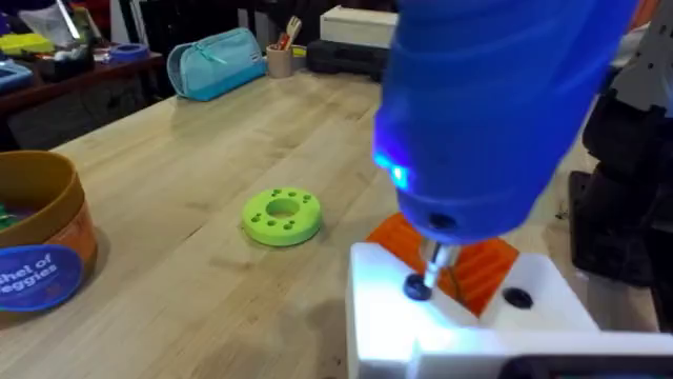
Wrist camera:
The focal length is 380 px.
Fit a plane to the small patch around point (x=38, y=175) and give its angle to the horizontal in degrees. 79 deg
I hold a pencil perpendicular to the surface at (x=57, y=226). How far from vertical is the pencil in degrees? 89 deg
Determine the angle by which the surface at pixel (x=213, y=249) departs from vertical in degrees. 90 deg
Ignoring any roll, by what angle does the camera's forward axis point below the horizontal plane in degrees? 35 deg
